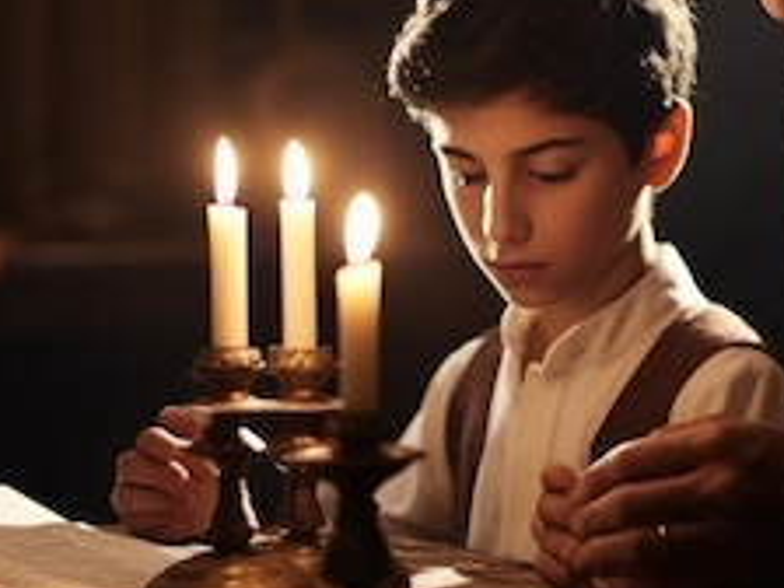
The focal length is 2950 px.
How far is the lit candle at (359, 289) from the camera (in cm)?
207.0
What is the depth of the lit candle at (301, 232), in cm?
227.9
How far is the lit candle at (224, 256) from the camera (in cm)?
229.7
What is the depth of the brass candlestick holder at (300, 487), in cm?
229.1
